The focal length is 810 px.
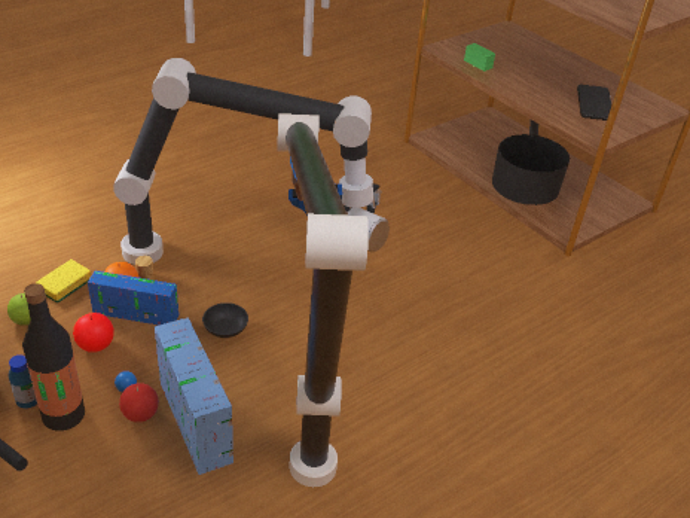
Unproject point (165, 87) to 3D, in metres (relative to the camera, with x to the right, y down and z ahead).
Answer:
(-0.328, -0.314, 1.471)

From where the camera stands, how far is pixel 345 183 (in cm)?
161.7

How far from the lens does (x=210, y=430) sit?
1.297 m

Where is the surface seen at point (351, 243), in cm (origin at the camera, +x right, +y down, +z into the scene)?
(0.6, -1.7, 88.8)

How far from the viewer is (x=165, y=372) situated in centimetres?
141.1

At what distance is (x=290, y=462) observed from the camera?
1.356 metres

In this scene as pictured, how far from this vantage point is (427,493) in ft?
4.488

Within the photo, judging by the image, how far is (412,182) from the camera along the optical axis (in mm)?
2066

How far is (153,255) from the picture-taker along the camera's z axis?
5.719 ft

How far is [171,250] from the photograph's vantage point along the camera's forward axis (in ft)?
5.890

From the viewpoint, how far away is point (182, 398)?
4.331 ft

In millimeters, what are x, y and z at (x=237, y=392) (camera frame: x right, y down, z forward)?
(-201, 247, 1501)
